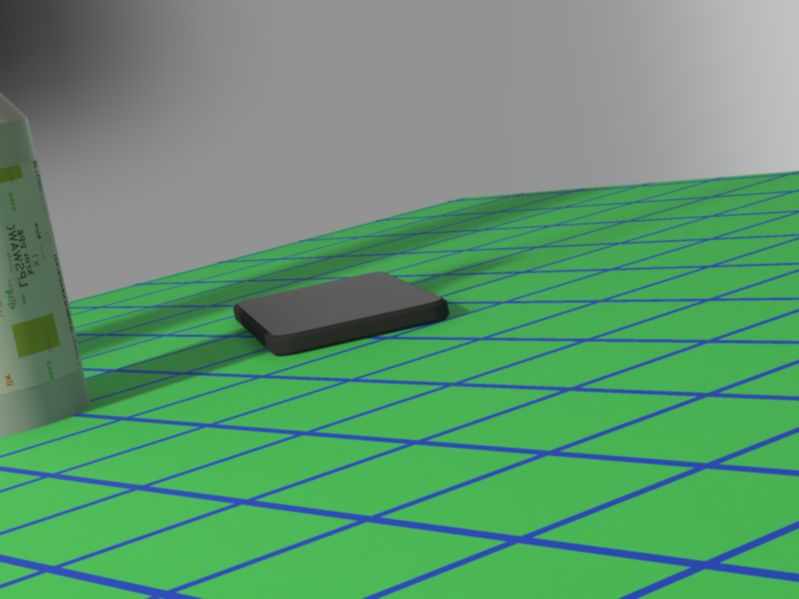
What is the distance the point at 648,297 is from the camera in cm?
76.2

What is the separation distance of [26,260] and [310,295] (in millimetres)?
187

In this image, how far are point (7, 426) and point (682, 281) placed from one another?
258mm

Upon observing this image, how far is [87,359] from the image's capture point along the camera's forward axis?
2.969ft

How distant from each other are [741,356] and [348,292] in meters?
0.30

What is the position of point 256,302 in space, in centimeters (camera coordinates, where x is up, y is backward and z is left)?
(-0.1, -91.9, 6.4)

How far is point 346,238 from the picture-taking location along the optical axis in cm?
121.8

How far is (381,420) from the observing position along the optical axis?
24.60 inches

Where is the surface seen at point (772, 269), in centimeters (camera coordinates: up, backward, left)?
(1.1, -77.0, -13.9)

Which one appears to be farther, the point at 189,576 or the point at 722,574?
the point at 189,576

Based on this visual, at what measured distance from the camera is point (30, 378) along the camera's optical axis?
74.1 centimetres

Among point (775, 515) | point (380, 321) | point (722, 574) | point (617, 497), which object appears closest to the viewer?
point (722, 574)

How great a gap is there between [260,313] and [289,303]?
0.02 metres

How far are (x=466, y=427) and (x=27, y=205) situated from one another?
23.0 centimetres

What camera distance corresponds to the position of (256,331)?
2.766ft

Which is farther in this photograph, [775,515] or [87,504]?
[87,504]

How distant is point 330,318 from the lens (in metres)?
0.82

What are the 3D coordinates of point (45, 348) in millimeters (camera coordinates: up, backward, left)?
(-18, -746, 128)

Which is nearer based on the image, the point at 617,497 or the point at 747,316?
the point at 617,497

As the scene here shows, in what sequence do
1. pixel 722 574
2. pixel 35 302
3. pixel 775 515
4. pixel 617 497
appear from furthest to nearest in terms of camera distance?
pixel 35 302
pixel 617 497
pixel 775 515
pixel 722 574

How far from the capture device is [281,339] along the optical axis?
31.27 inches

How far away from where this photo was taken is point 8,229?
29.00 inches

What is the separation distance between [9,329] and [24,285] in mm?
17
